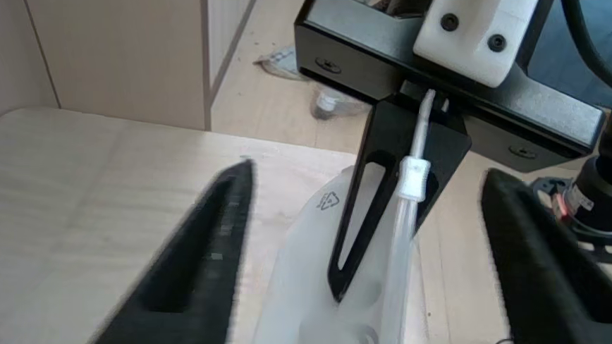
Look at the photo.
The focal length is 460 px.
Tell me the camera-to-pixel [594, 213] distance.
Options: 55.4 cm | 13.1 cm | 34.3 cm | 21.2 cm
55.4 cm
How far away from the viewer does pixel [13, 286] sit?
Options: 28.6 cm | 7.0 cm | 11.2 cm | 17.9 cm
28.6 cm
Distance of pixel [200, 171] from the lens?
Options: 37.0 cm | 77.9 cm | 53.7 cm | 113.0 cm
37.0 cm
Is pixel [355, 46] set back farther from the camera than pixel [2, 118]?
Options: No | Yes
No
